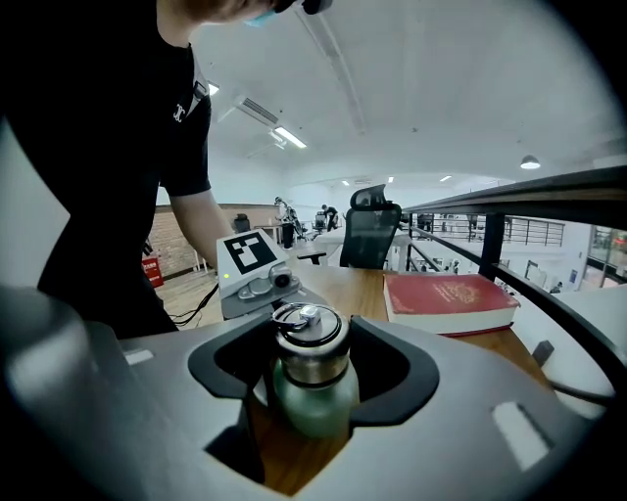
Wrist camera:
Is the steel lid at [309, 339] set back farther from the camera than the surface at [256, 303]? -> no
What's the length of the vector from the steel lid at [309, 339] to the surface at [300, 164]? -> approx. 511.6 centimeters
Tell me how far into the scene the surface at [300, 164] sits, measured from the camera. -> approx. 442.3 centimeters
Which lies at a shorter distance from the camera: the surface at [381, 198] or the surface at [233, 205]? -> the surface at [381, 198]
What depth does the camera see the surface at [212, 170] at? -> approx. 288.8 centimeters
